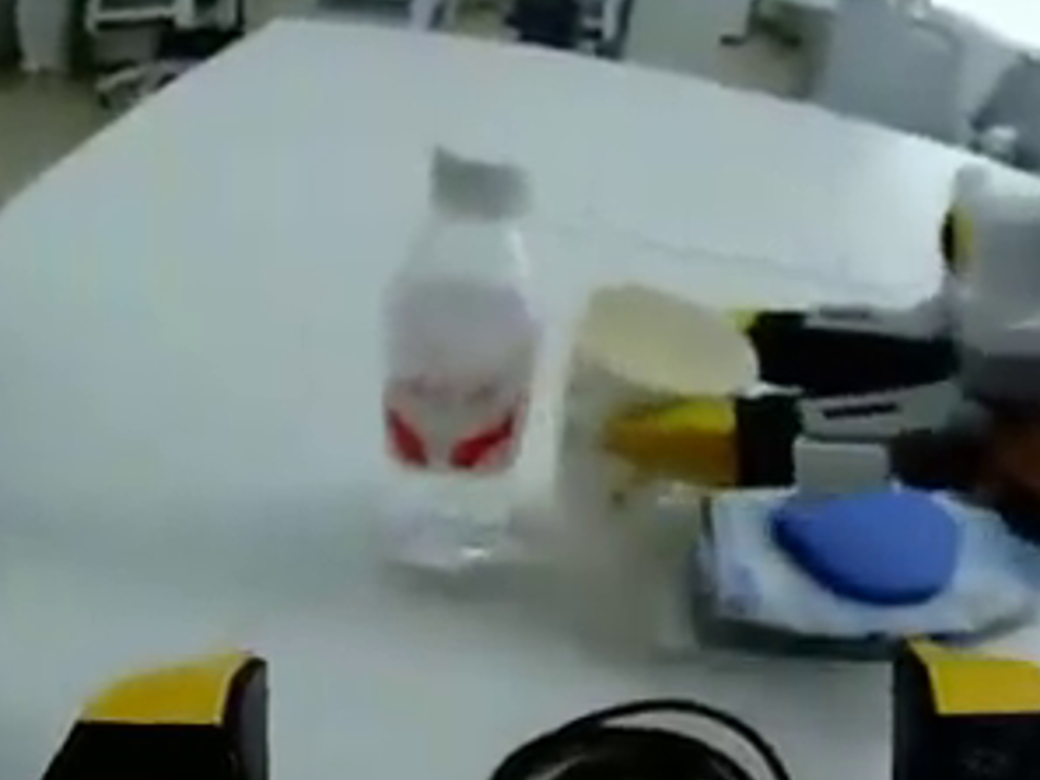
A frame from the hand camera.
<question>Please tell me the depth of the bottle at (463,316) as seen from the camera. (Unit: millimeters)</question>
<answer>about 234 millimeters</answer>
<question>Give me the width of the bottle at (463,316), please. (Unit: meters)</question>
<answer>about 0.051 meters</answer>
